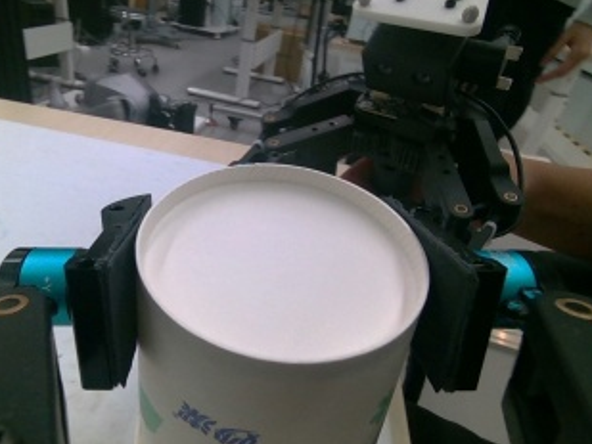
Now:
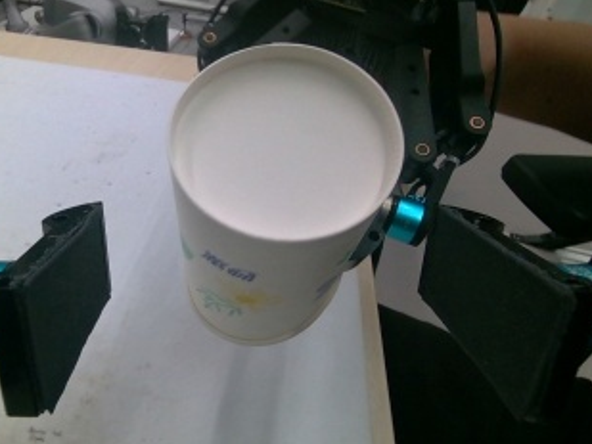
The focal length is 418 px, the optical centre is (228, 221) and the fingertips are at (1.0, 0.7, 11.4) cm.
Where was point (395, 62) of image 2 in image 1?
[426, 153]
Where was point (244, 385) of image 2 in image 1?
out of view
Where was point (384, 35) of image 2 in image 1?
[413, 136]
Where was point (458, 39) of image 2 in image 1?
[480, 141]
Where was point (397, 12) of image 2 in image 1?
[423, 120]
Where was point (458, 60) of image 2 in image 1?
[483, 154]
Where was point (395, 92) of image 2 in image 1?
[430, 174]
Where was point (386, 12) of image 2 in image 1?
[414, 119]
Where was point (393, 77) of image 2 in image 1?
[426, 163]
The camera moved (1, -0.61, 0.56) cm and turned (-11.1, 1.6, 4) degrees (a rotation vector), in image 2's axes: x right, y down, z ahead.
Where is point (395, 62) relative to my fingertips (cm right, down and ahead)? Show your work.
Same point in image 1: (426, 153)
Lens distortion: small
With the camera's turn undone = (426, 153) rotated by (11.1, -1.6, -4) degrees = (414, 53)
Disparity in x = 414 − 395 = 19 px
Pixels from centre = 414 − 228 = 186 px
Depth = (focal length × move right − pixels from centre × move ahead) / disparity = (418 × 1 − 186 × 0.56) / 19 = (418 − 104.16) / 19 = 313.84 / 19 = 16.5 cm
Right of the camera ≈ 6.7 cm
Down from the camera ≈ -6.4 cm
Offset = (right, down, depth) − fingertips = (6.7, -6.4, 16.5) − (1.0, 0.7, 11.4) = (5.7, -7.1, 5.1) cm
Would the fingertips close on that exact spot? no
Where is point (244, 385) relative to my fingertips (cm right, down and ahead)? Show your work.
Same point in image 1: out of view, so can't triangulate
Estimated depth ≈ 22.4 cm
Right of the camera = (x − centre x) × depth / focal length = (244 − 228) × 22.4 / 418 = 0.9 cm
Down from the camera = (y − centre y) × depth / focal length = (385 − 221) × 22.4 / 418 = 8.8 cm
Offset = (right, down, depth) − fingertips = (0.9, 8.8, 22.4) − (1.0, 0.7, 11.4) = (-0.1, 8.1, 11.0) cm
Would the fingertips close on that exact spot? no
